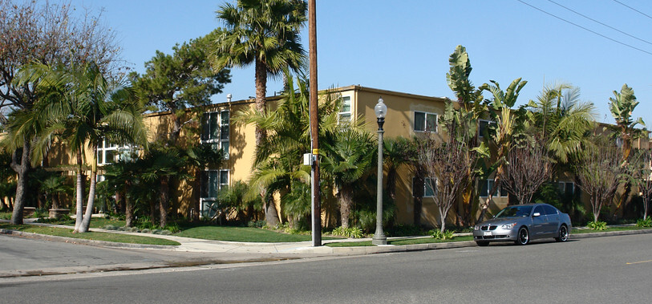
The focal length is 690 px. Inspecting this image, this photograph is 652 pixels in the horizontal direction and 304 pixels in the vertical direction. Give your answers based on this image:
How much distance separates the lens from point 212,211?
28673 millimetres

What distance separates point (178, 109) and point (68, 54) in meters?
5.53

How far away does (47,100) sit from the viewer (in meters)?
23.9

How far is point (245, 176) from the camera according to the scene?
27417 millimetres

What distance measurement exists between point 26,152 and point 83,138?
701 cm

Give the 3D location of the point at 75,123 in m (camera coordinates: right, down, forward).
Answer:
(-8.84, -1.02, 24.10)

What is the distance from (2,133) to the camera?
43.1 metres

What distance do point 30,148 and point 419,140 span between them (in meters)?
16.6

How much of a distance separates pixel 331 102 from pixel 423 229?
246 inches

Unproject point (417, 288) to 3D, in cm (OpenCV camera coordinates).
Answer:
(150, 224, 1142)

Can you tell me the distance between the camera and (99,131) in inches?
967

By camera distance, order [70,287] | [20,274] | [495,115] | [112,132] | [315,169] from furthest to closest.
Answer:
1. [495,115]
2. [112,132]
3. [315,169]
4. [20,274]
5. [70,287]

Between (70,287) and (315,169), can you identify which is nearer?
(70,287)

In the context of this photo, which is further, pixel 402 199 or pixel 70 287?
pixel 402 199

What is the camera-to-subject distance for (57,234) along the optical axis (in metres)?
24.2

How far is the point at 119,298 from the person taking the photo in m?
10.1

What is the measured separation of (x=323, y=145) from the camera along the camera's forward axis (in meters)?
23.8

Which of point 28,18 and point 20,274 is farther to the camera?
point 28,18

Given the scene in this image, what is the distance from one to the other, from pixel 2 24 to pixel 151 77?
22.4ft

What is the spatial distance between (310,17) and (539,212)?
34.3ft

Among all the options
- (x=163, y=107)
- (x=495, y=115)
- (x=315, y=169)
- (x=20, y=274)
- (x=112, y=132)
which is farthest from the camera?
(x=163, y=107)

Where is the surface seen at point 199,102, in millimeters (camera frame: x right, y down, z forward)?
(-5990, -2351, 32424)

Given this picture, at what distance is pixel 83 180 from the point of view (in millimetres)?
25919
